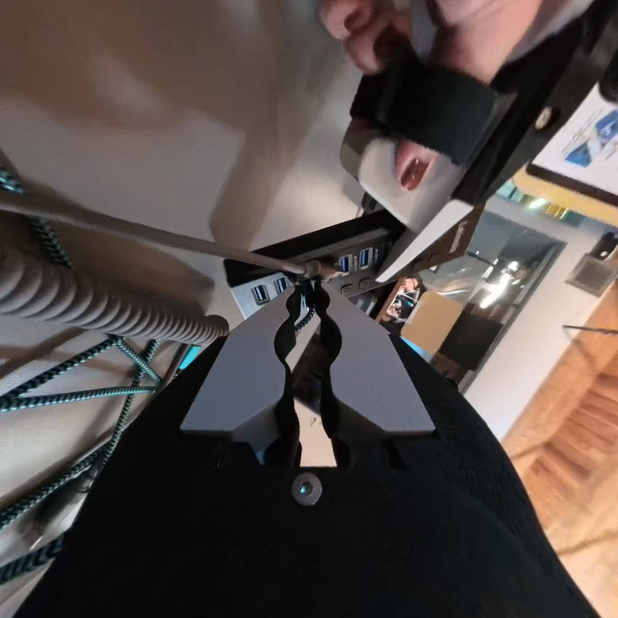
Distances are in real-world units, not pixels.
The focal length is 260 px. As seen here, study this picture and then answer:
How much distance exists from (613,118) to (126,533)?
520 mm

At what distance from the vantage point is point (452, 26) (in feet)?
0.277

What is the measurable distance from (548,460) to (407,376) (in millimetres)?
4471

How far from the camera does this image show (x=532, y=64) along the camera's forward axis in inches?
3.83

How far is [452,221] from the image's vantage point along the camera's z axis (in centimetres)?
13.2

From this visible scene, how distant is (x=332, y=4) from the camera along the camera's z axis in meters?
0.101

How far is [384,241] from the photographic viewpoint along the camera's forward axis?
15.4cm

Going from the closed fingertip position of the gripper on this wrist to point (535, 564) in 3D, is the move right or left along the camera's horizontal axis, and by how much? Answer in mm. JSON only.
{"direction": "right", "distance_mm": 38}

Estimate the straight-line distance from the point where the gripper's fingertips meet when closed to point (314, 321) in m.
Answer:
0.398

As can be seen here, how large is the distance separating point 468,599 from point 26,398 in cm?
12.6

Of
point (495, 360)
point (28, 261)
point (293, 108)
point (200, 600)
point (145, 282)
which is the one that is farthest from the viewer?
point (495, 360)

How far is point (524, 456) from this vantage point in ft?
10.737

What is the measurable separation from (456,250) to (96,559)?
206mm

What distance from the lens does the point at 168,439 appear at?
63 mm

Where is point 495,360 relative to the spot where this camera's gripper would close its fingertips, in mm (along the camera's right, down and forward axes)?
(2471, 692, 3275)

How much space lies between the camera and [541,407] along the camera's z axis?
10.602 ft

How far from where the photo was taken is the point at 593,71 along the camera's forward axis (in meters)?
0.088

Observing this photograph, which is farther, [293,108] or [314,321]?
[314,321]

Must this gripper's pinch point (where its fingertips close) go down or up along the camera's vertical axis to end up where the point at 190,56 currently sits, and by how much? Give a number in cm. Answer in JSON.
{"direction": "up", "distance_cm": 7.0}

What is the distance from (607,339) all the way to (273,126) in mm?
4605

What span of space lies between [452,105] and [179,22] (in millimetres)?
94

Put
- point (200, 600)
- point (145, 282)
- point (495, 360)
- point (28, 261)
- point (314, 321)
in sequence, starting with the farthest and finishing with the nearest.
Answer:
point (495, 360)
point (314, 321)
point (145, 282)
point (28, 261)
point (200, 600)

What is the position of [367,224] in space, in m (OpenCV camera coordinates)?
(0.034, -0.049, 0.152)

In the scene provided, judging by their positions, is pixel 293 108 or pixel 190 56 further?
pixel 293 108

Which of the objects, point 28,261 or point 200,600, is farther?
point 28,261

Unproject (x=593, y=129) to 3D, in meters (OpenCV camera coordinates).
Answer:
(0.333, -0.211, 0.304)

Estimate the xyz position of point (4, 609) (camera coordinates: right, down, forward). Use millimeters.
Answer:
(-168, 166, 143)
